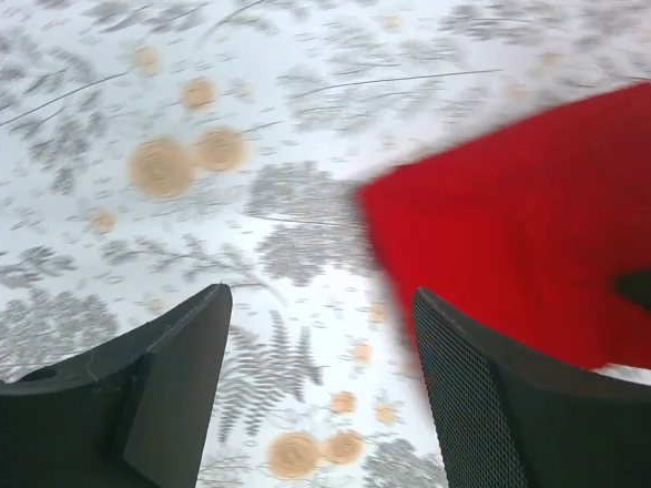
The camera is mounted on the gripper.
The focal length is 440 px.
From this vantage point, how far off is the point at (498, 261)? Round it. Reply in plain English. Close to 0.34 meters.
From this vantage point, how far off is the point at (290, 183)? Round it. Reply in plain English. Close to 0.31 meters.
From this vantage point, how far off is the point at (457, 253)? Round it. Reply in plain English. Close to 0.33 meters.
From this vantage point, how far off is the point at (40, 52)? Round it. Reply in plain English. Close to 0.26 meters.
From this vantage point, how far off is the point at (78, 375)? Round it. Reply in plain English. Close to 0.07 meters.
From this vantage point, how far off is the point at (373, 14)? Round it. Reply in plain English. Close to 0.30 meters.
